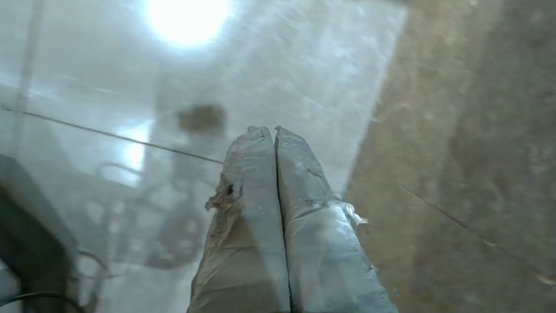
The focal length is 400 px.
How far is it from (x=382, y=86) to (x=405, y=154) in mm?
153

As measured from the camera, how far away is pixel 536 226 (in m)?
0.376

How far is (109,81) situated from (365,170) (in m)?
0.438

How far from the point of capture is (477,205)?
1.450ft

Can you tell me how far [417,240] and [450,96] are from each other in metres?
0.186

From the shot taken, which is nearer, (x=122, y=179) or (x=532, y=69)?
(x=532, y=69)

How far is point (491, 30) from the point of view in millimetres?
485

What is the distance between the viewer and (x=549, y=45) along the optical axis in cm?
40.8

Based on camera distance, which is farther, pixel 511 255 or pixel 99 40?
pixel 99 40

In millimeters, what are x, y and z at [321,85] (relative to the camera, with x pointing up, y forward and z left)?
(117, 668, -69)

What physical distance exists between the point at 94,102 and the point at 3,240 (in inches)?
9.86

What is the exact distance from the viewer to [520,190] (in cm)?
39.9

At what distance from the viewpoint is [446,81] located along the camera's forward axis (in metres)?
0.537

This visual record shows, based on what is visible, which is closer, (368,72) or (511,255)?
(511,255)

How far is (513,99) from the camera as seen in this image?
1.418ft

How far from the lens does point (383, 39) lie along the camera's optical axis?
2.203 feet

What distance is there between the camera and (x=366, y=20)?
66.1 cm

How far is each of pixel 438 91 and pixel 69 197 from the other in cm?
59.3

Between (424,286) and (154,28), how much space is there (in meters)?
0.523

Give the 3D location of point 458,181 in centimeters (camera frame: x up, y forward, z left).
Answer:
(-3.0, 47.4, -20.6)

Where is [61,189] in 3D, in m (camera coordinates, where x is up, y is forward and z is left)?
(-0.056, 0.630, 0.365)
